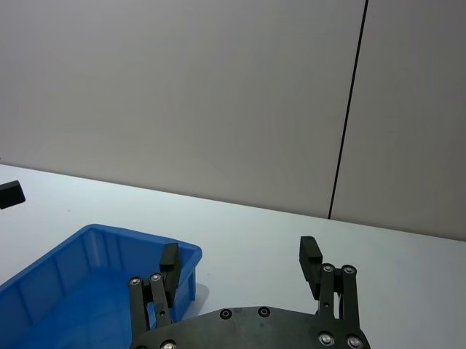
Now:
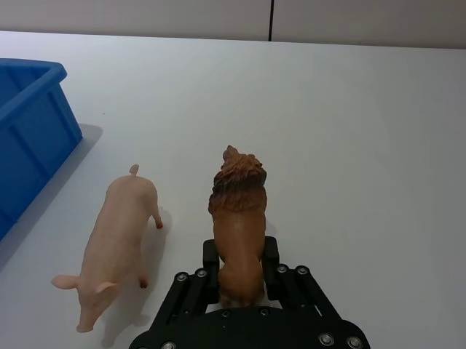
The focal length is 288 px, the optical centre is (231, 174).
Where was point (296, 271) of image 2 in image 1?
out of view
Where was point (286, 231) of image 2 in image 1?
out of view
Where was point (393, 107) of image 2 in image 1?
[442, 299]
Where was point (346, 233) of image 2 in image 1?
out of view
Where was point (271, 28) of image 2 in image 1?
[331, 208]
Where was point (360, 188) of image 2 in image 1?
out of view
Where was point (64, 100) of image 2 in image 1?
[196, 271]
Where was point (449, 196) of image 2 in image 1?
out of view
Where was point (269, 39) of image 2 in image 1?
[329, 216]
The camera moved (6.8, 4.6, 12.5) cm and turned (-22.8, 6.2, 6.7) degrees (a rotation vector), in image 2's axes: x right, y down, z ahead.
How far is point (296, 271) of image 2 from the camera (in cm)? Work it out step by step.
Same point in image 1: out of view, so can't triangulate
Estimated depth ≈ 14.4 cm
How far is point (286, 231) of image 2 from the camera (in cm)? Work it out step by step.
Same point in image 1: out of view, so can't triangulate
Estimated depth ≈ 20.7 cm
